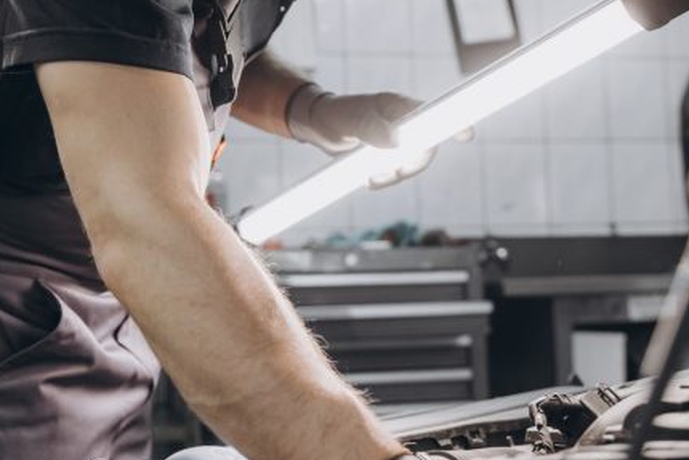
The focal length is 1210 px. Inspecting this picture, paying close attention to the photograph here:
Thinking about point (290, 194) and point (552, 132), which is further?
point (552, 132)

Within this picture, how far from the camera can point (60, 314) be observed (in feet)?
4.68

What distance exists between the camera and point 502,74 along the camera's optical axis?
1.23 meters

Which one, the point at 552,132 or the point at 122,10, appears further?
the point at 552,132

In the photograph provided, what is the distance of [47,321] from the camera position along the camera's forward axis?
56.5 inches

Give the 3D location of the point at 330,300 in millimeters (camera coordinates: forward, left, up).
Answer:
(3250, 38, -185)

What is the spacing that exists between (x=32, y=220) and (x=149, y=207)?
0.53 m

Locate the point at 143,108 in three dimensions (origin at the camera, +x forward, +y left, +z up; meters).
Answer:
(0.98, 0.17, 0.10)

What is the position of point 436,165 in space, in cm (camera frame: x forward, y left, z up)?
(416, -31, 22)

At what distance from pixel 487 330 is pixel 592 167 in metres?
1.18

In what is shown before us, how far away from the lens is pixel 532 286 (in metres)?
3.46

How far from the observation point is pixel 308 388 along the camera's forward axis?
83 centimetres

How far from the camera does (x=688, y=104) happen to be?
436 cm

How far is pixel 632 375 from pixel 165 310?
3008 millimetres

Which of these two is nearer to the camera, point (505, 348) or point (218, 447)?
point (218, 447)

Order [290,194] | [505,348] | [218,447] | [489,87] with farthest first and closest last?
[505,348] → [290,194] → [489,87] → [218,447]

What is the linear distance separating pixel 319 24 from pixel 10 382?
2800 millimetres

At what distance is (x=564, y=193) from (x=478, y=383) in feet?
3.86

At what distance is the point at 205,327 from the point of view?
0.90 meters

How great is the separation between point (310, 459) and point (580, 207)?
3.62 metres

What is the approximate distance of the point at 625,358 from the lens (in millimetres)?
3793

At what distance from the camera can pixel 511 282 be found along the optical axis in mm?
3462

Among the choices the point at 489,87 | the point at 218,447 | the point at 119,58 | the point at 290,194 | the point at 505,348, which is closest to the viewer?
the point at 218,447
